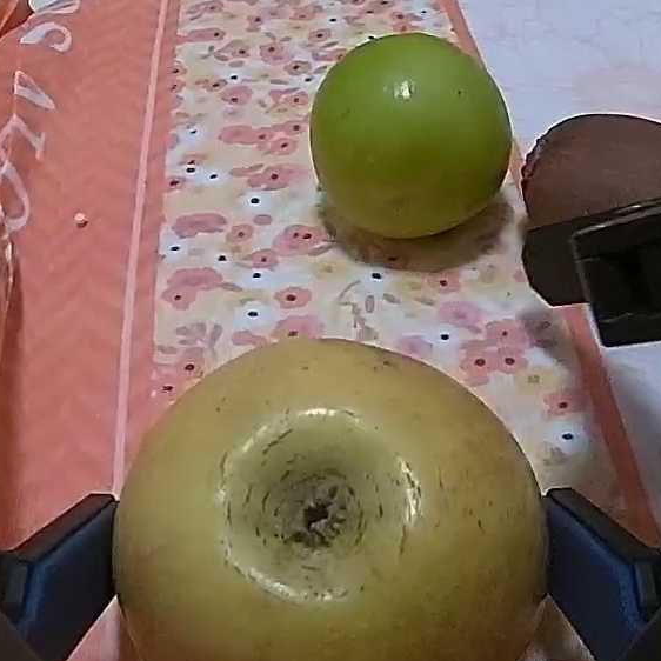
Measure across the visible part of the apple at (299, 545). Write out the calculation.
Physical size ≈ 6.4 cm
Edge pixels: (113, 545), (546, 545)
Size in pixels = 546 - 113 = 433 px
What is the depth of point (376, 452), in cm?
12.1
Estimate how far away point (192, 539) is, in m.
0.117
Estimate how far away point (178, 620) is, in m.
0.116
